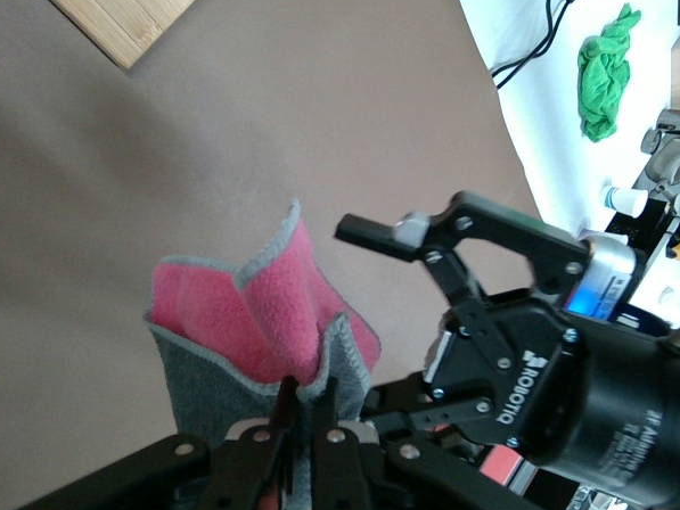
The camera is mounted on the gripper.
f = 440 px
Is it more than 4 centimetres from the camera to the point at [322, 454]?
yes
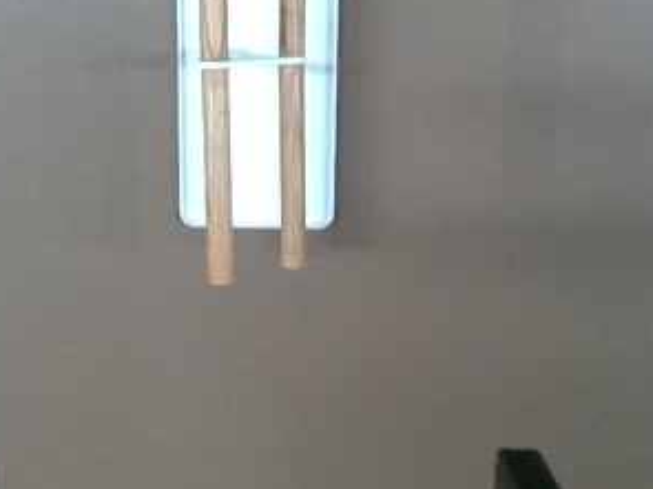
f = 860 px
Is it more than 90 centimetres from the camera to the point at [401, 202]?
no
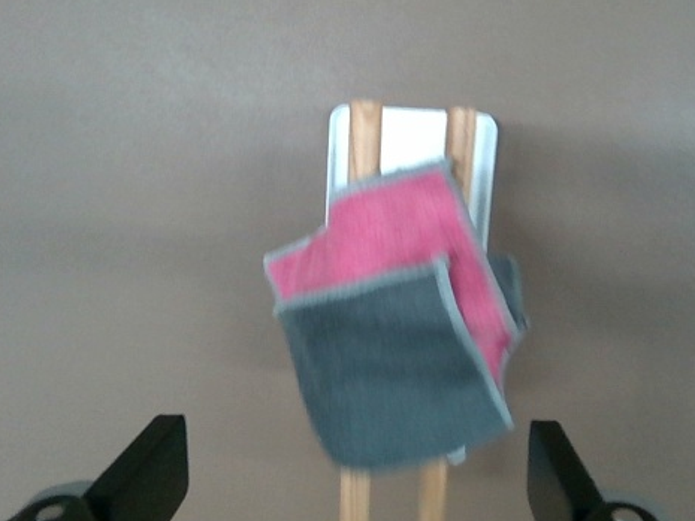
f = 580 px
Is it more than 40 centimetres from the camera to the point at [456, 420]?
no
